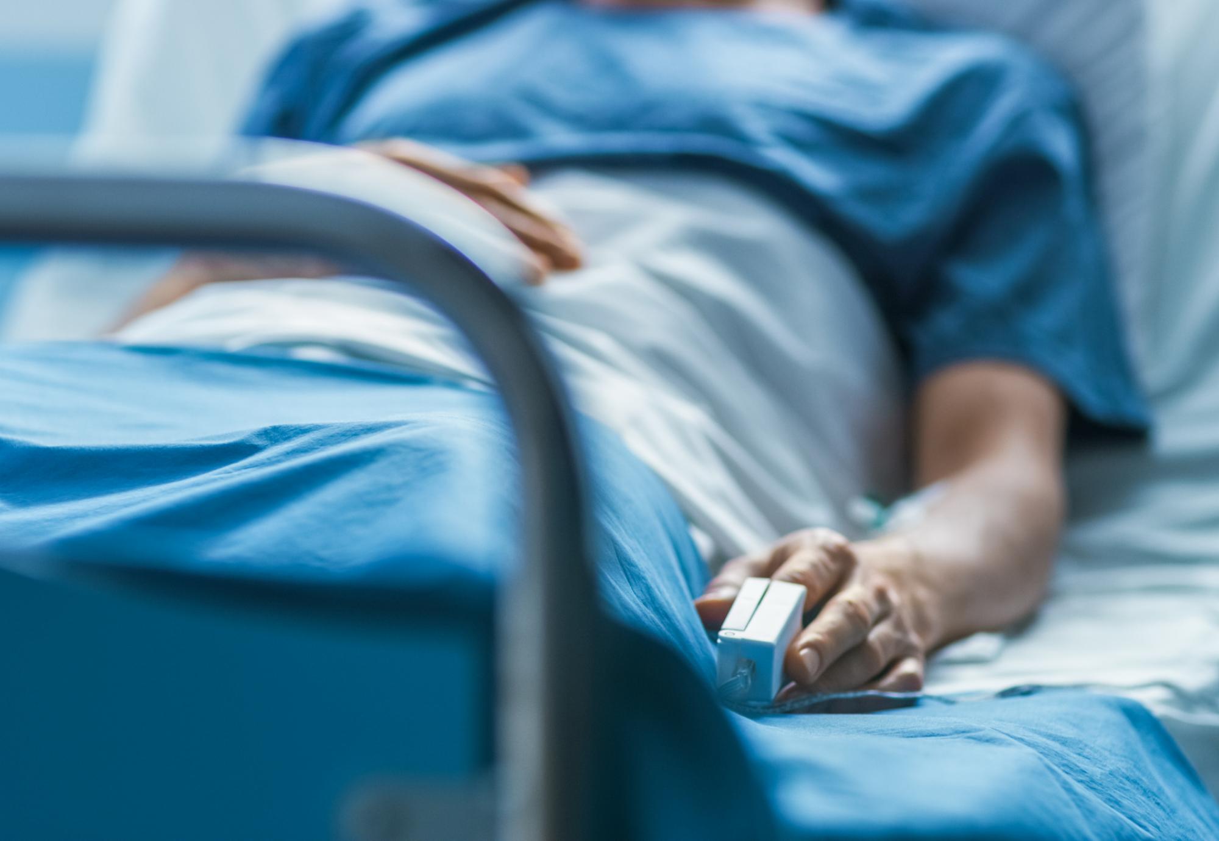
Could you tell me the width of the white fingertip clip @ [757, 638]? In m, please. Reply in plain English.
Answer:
A gripper closing on the white fingertip clip @ [757, 638] needs an opening of about 0.025 meters.
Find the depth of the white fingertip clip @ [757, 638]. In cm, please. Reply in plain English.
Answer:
The white fingertip clip @ [757, 638] appears at a camera distance of 65.6 centimeters.
